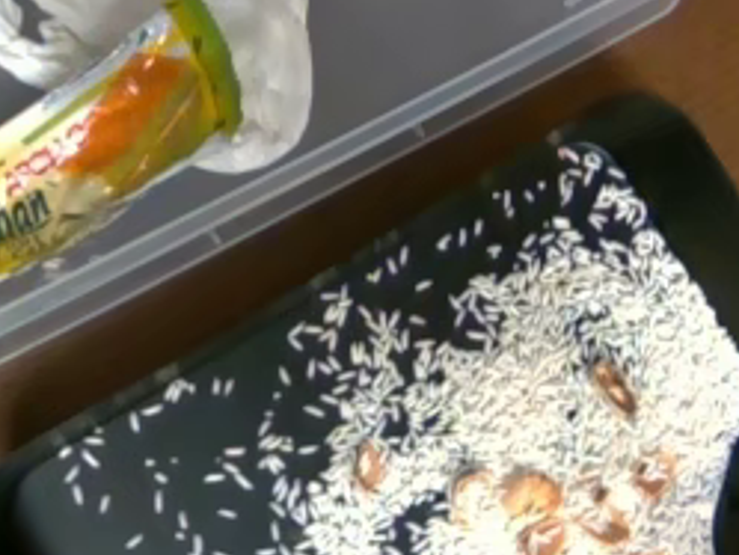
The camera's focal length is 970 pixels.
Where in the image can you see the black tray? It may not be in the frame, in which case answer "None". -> <25, 532>
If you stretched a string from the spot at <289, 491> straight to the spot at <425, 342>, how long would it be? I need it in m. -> The spot at <289, 491> and the spot at <425, 342> sit about 0.070 m from each other.
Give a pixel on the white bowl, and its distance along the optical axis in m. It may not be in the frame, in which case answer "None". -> None
